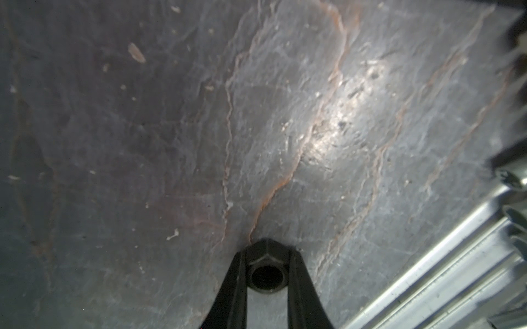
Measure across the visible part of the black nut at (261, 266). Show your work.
Physical span ≈ 1.9 cm
Opposite edges: (247, 266), (288, 266)
Span in pixels = 288 - 247 = 41 px
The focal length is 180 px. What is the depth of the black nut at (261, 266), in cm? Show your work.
Depth = focal length × physical span / span in pixels = 180 × 1.9 / 41 = 8.3 cm
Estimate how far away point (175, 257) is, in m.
0.095
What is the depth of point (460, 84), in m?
0.072
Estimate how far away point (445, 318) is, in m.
0.116
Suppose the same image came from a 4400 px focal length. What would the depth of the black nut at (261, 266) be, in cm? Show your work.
Depth = focal length × physical span / span in pixels = 4400 × 1.9 / 41 = 203.9 cm
